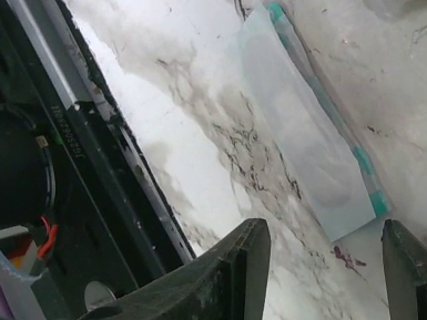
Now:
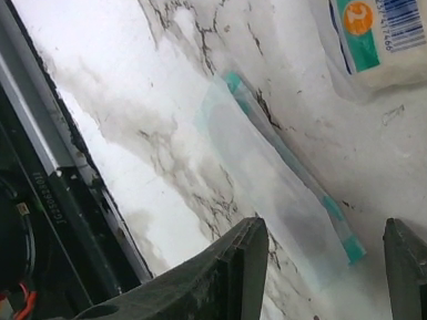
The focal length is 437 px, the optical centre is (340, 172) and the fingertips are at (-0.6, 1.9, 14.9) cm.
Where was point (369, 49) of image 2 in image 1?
out of view
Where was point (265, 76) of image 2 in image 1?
out of view
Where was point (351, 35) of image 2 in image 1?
out of view
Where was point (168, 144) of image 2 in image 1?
[186, 72]
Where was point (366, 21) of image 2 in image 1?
out of view
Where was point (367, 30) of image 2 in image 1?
out of view
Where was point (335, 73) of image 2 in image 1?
out of view
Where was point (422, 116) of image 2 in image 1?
out of view
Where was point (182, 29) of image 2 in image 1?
out of view
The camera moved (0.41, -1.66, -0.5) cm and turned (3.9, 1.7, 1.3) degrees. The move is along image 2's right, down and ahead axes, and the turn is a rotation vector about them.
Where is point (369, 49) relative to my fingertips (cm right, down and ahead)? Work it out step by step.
In image 1: out of view, so can't triangulate
Depth by eye ≈ 13.2 cm
Right of the camera = (x − centre x) × depth ÷ focal length = (369 − 340) × 13.2 ÷ 437 = 0.9 cm
Down from the camera = (y − centre y) × depth ÷ focal length = (49 − 172) × 13.2 ÷ 437 = -3.7 cm
Offset = (right, down, depth) − fingertips = (0.9, -3.7, 13.2) − (-0.6, 1.9, 14.9) = (1.5, -5.6, -1.7) cm
Would closing now pinch that exact spot? no
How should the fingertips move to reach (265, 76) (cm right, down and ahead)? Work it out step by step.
In image 1: out of view, so can't triangulate
Depth by eye ≈ 16.6 cm
Right of the camera = (x − centre x) × depth ÷ focal length = (265 − 340) × 16.6 ÷ 437 = -2.8 cm
Down from the camera = (y − centre y) × depth ÷ focal length = (76 − 172) × 16.6 ÷ 437 = -3.6 cm
Offset = (right, down, depth) − fingertips = (-2.8, -3.6, 16.6) − (-0.6, 1.9, 14.9) = (-2.2, -5.5, 1.7) cm
Would closing now pinch that exact spot? no
